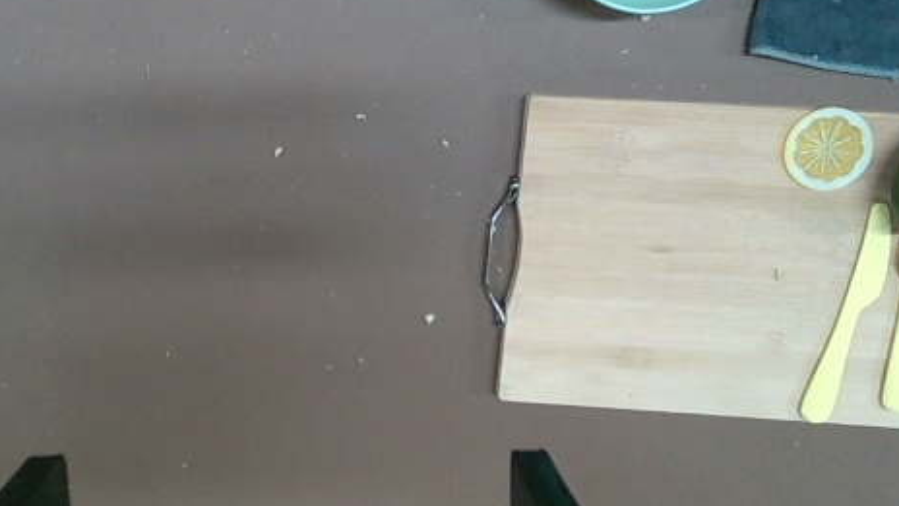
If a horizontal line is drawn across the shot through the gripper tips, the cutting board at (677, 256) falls above it.
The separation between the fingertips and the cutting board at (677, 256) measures 0.450 m.
